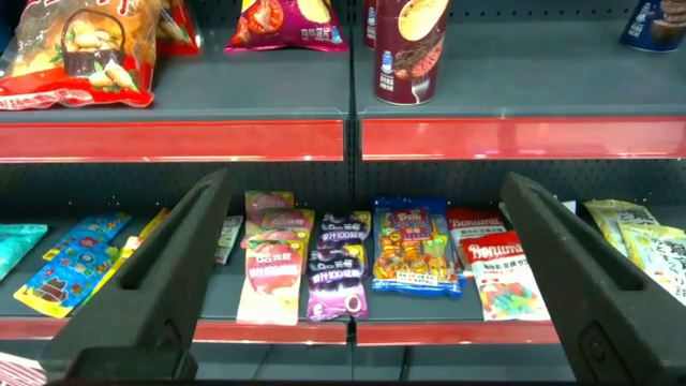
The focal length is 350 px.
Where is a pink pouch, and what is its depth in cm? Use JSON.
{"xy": [280, 23], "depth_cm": 44.4}
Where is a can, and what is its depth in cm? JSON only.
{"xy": [411, 19], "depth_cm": 29.8}
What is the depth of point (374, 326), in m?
0.611
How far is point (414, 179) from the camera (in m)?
0.772
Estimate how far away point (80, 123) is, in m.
0.347
